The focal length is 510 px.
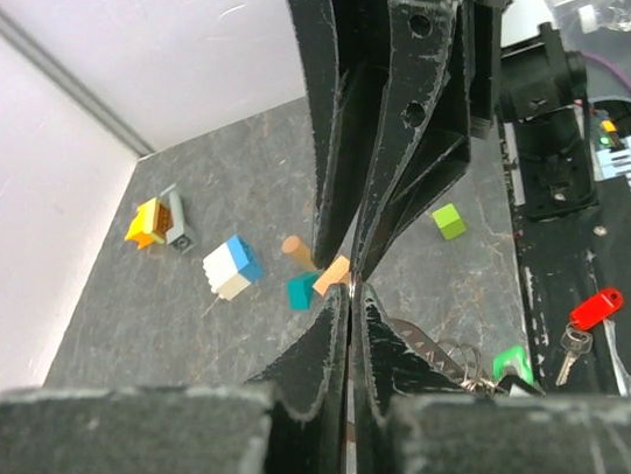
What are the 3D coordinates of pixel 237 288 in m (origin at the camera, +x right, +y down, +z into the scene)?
(-0.100, 0.067, 0.669)

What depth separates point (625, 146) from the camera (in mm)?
497

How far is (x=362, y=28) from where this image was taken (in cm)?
18.8

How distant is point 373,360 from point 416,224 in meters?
0.505

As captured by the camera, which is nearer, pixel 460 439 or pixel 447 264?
pixel 460 439

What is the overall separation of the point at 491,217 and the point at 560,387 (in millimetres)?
195

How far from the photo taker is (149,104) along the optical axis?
38.54 inches

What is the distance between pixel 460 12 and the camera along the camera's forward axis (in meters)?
0.154

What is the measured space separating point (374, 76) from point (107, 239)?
819 millimetres

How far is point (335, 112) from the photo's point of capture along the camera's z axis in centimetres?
19.6

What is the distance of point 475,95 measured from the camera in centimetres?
20.7

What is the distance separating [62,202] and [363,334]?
923 mm

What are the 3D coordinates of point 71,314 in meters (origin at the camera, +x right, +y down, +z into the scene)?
(-0.393, 0.126, 0.852)

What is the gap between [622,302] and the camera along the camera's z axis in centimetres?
41.3

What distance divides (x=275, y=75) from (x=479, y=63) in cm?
73.9

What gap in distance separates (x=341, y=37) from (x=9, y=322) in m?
0.795

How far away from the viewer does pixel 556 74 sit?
41.5 cm

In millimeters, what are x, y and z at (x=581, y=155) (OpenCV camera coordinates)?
(279, -85, 504)

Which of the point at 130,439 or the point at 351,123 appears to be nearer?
the point at 130,439

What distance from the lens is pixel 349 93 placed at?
195 mm

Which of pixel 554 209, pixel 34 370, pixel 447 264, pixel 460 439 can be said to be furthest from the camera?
pixel 34 370

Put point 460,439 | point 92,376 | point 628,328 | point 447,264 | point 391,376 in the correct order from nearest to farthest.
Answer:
1. point 460,439
2. point 391,376
3. point 628,328
4. point 447,264
5. point 92,376

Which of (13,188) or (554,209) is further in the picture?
(13,188)
